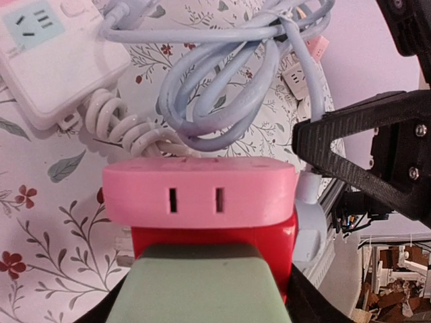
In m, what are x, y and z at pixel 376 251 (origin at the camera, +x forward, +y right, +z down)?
(0.963, 0.885, 0.511)

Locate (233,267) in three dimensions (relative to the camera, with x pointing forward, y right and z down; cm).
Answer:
(6.0, 0.6, 3.1)

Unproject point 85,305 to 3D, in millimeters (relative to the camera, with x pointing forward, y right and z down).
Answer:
(122, -90, 104)

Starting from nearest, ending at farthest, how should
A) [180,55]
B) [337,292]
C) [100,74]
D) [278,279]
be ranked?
[278,279]
[100,74]
[180,55]
[337,292]

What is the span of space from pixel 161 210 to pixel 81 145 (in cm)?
11.5

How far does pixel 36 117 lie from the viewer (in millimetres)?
103

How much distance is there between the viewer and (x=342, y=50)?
23.44 inches

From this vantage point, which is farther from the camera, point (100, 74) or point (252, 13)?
point (252, 13)

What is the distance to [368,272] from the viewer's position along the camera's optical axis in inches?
39.68

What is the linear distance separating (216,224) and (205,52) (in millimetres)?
89

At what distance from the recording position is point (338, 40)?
592 mm

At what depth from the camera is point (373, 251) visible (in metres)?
0.96

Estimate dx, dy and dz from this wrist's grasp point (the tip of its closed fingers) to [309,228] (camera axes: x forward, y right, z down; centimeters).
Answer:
(0.3, 4.3, -2.1)

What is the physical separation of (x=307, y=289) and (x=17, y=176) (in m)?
0.17

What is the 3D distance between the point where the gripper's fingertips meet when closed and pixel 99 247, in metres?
0.09

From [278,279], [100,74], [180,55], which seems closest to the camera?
[278,279]

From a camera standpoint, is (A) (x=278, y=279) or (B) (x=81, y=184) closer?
(A) (x=278, y=279)

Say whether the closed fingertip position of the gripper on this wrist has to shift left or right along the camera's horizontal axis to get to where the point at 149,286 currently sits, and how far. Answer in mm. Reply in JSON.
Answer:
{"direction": "left", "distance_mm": 18}

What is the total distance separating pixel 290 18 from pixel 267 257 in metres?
0.13

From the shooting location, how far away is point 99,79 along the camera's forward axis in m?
0.13

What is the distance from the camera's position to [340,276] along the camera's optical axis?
1.622 ft

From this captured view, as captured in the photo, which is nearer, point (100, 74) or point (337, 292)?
point (100, 74)

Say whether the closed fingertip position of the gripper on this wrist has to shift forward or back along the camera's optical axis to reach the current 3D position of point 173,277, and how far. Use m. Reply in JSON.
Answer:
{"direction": "back", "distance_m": 0.037}

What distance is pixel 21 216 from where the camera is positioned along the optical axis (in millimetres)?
106

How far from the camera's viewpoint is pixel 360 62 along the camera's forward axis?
569 mm

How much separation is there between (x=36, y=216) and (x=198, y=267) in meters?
0.12

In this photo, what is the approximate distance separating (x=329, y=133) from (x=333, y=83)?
685 millimetres
